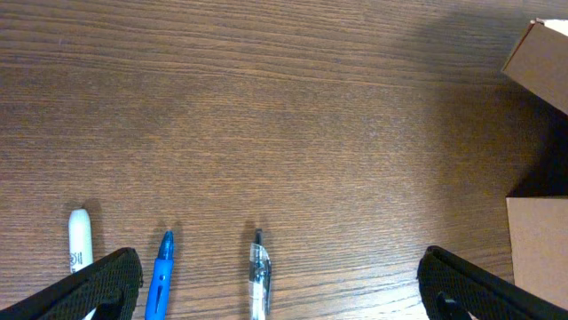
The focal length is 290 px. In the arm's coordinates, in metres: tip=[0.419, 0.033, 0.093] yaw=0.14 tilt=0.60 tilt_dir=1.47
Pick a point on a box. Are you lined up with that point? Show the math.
Box: at (535, 67)
Where the gripper would land, going straight down: (259, 228)
Gap right in the image ~ 0.197 m
Gap up in the image ~ 0.117 m
Image right, in the arm's axes = (cos(yaw), sin(yaw)) = (cos(0.14), sin(0.14)) = (0.990, 0.140)
Image up, in the arm's axes = (-sin(yaw), cos(yaw)) = (-0.140, 0.990)
Move = gap right * image right + gap up * image up = 0.197 * (0.990, 0.140) + 0.117 * (-0.140, 0.990) = (0.179, 0.143) m
Goal = tip + move = (0.419, 0.033) + (0.179, 0.143) = (0.598, 0.176) m
Length of the move = sqrt(0.179**2 + 0.143**2) = 0.229 m
Lined up (within 0.02 m)? 0.229 >= 0.02, so no
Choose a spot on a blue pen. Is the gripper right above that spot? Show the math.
Blue pen: at (158, 293)
Where the gripper would land, going straight down: (259, 228)
Gap right in the image ~ -0.061 m
Gap up in the image ~ -0.036 m
Image right, in the arm's axes = (cos(yaw), sin(yaw)) = (cos(0.14), sin(0.14)) = (0.990, 0.140)
Image up, in the arm's axes = (-sin(yaw), cos(yaw)) = (-0.140, 0.990)
Move = gap right * image right + gap up * image up = -0.061 * (0.990, 0.140) + (-0.036) * (-0.140, 0.990) = (-0.055, -0.044) m
Goal = tip + move = (0.419, 0.033) + (-0.055, -0.044) = (0.364, -0.011) m
Length of the move = sqrt((-0.055)**2 + (-0.044)**2) = 0.070 m
Lined up (within 0.02 m)? 0.070 >= 0.02, so no
